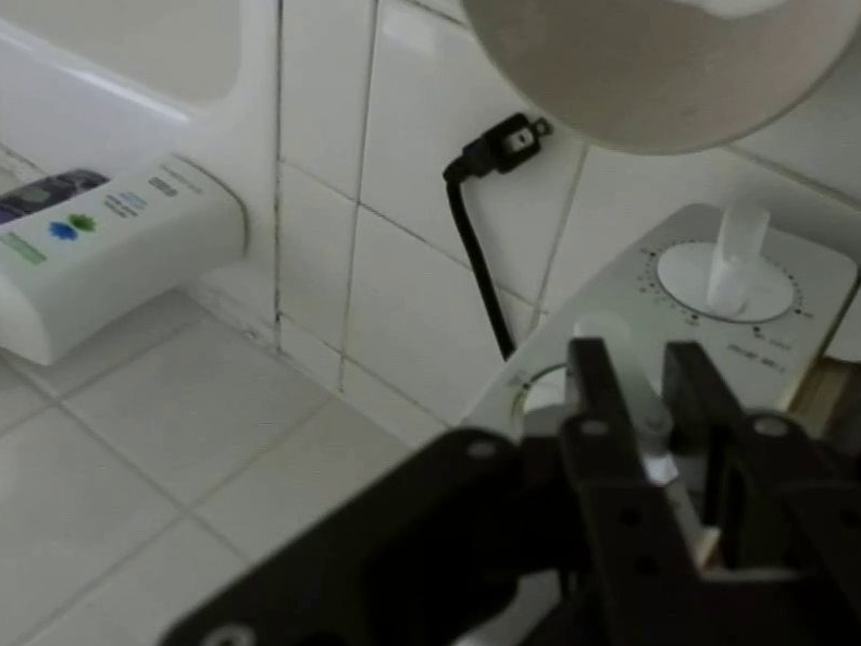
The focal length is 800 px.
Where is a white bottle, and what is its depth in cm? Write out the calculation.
Position in the image: (65, 268)
Edges: (5, 225), (56, 358)
Size in pixels = √((56 − 5)² + (358 − 225)²) = 142 px
Actual size ≈ 7.3 cm
Distance = focal length × actual size ÷ size in pixels = 800 × 7.3 ÷ 142 = 41.1 cm
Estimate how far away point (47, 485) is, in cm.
41.5
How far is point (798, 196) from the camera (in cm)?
27.8
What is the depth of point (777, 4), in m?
0.237
